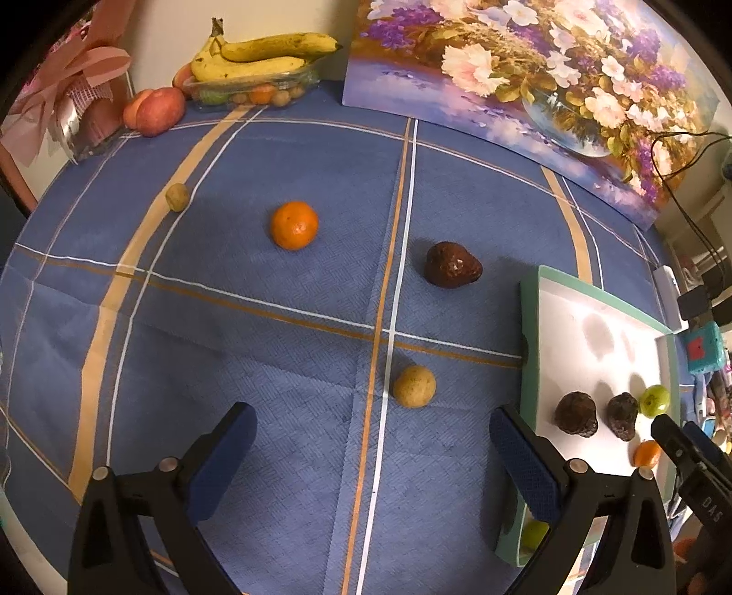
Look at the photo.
the spot at [377, 186] depth estimate (cm): 23.1
the spot at [230, 120] depth (from camera) (cm): 25.3
the spot at [483, 223] depth value (cm): 23.4
3D distance between the spot at [390, 113] and the spot at [550, 269] (cm): 27.4
viewer distance to the spot at [331, 491] (cm): 14.7
far object the spot at [390, 113] vs the spot at [550, 269]: spot at [390, 113]
